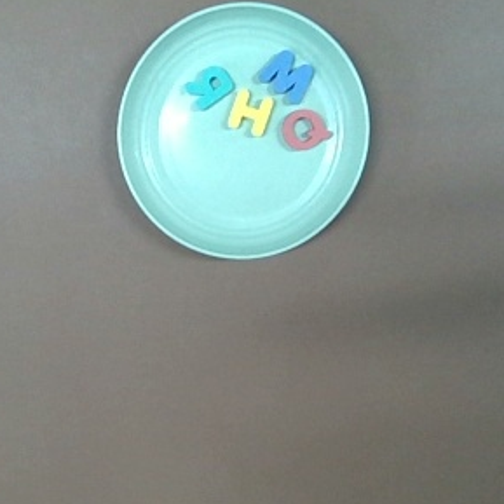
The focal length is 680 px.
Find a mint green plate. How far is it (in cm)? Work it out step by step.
Position in the image: (232, 194)
Edge pixels: (153, 221), (333, 41)
Size in pixels = sqrt((333 - 153)**2 + (221 - 41)**2) = 255 px
Real size ~ 19.9 cm
Depth = focal length * real size / size in pixels = 680 * 19.9 / 255 = 53.1 cm
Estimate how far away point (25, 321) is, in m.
0.61
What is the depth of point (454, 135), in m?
0.55
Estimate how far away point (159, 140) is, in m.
0.56
